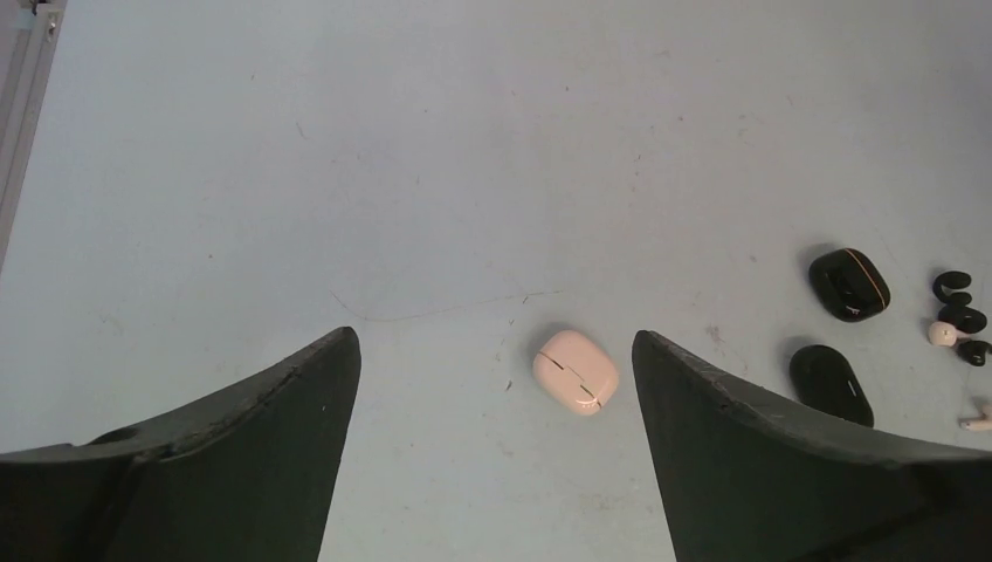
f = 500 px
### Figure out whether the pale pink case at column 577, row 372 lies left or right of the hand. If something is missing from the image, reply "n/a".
Right

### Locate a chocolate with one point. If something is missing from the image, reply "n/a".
n/a

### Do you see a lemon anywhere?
No

